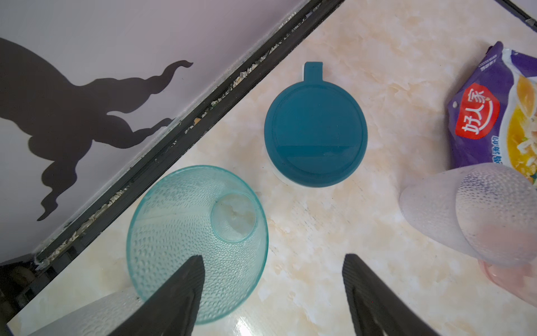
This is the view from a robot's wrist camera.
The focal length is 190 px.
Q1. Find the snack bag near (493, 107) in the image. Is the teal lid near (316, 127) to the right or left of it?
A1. left

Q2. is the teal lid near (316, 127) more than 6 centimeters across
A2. yes

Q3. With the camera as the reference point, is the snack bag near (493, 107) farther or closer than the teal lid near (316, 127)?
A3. farther

